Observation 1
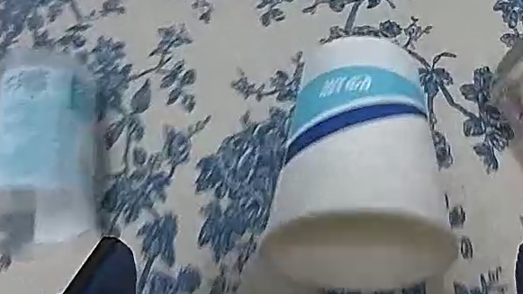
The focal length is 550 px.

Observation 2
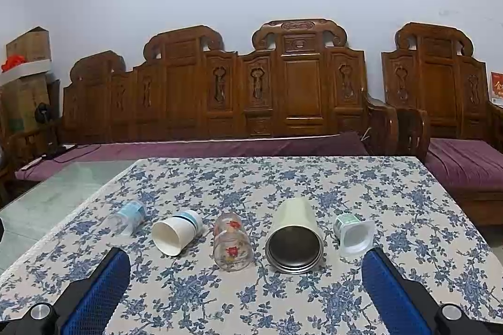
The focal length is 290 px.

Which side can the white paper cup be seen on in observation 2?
left

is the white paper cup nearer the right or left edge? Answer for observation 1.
right

